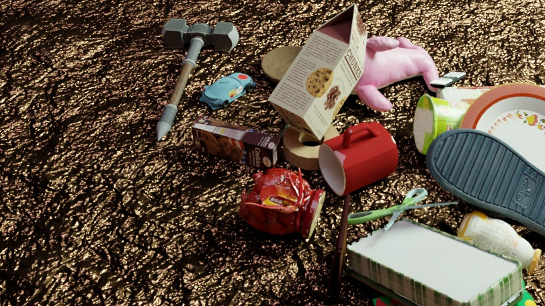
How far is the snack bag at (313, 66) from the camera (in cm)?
100.4
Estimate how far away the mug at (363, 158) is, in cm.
94.3
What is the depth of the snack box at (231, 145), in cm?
99.2
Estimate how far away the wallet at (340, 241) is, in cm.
79.6
